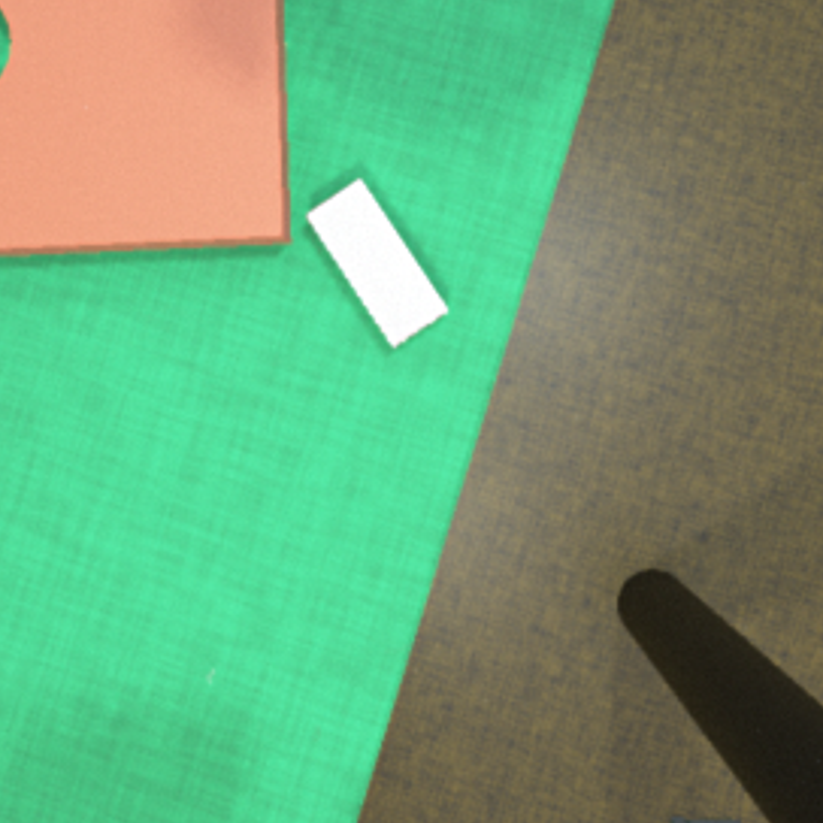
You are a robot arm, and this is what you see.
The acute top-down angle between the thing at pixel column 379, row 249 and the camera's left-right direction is 57°.
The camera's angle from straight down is 3°.
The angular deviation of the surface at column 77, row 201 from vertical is 90°.
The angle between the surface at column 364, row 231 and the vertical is 90°.
